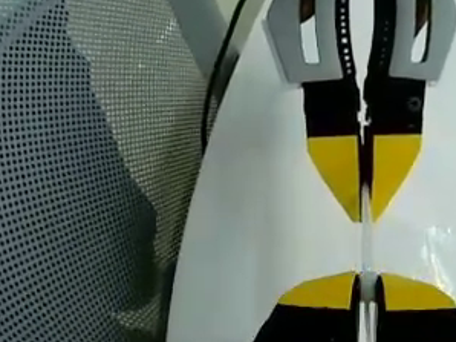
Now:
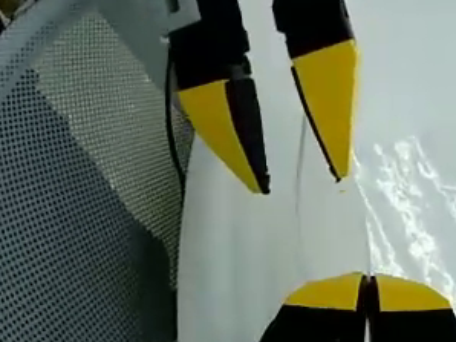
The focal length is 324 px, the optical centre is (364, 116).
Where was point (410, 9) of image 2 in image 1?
hidden
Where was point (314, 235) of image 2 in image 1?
[318, 227]
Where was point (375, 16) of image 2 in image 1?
hidden
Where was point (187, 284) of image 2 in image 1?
[179, 253]
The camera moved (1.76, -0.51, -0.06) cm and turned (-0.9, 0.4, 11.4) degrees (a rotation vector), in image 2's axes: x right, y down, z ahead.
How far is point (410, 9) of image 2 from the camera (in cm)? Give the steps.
Same point in image 1: hidden, so can't triangulate
Depth by eye ≈ 47.8 cm
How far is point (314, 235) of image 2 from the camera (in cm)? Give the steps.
Same point in image 1: (318, 227)
Lens distortion: too large to triangulate
Depth by eye ≈ 21.6 cm
